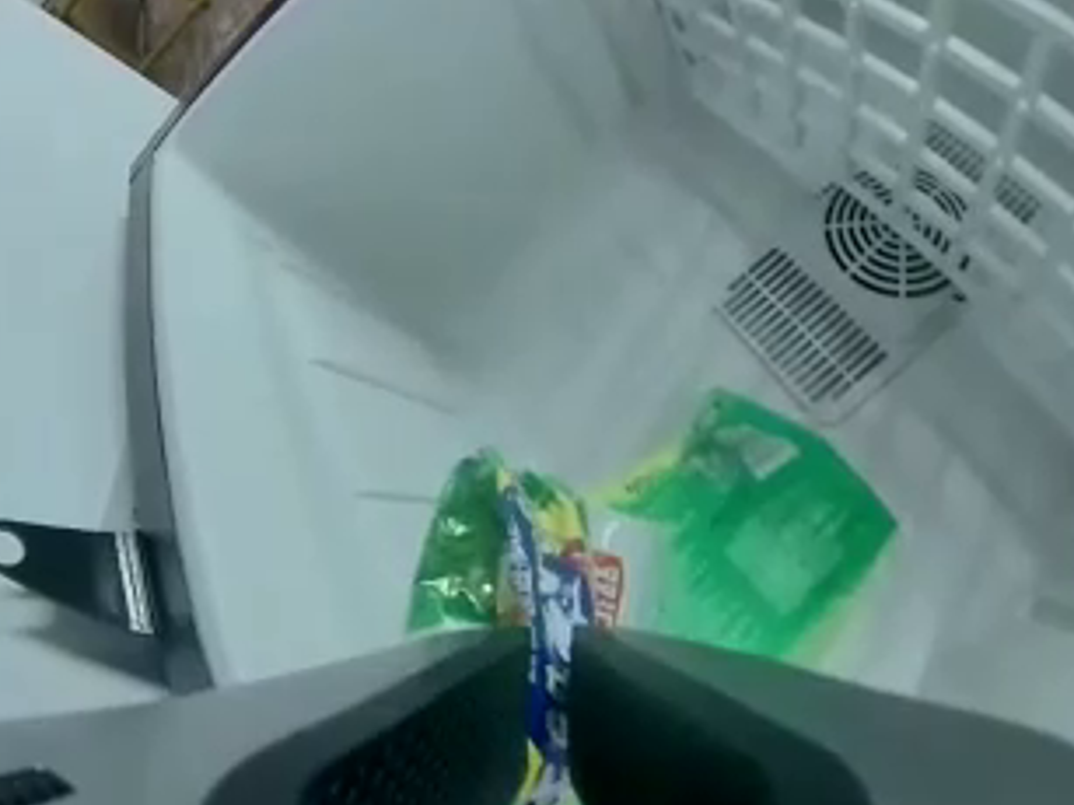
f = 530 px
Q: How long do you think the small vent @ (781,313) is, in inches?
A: Approx. 3.4 in
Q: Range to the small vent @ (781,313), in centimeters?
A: Approx. 26.4 cm
